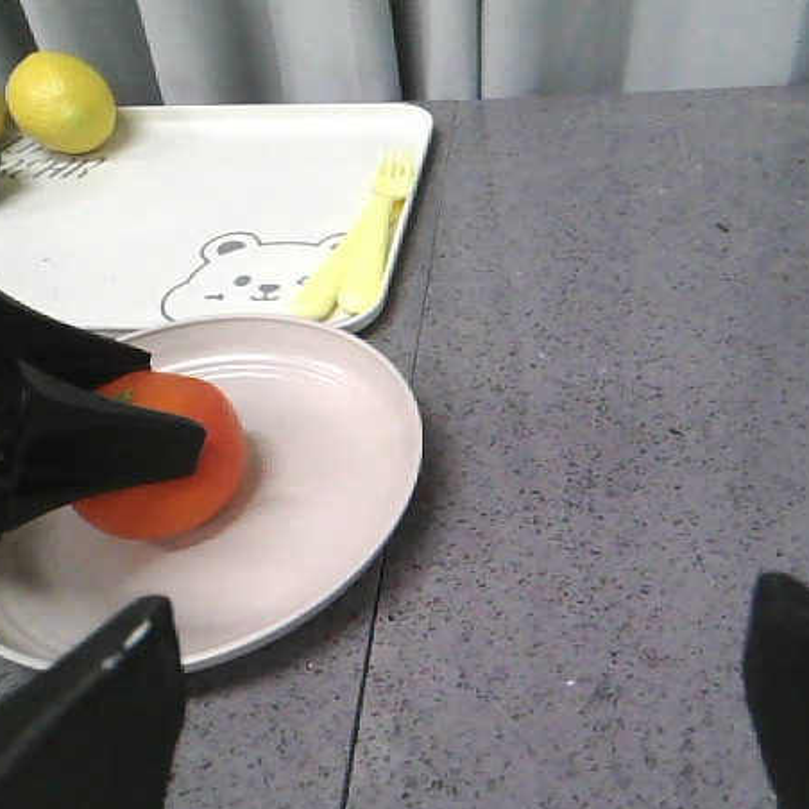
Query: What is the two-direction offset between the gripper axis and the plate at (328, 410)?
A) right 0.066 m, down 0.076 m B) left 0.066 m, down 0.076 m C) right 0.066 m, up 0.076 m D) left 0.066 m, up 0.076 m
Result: B
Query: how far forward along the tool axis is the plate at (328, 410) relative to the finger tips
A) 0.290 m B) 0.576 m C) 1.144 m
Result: A
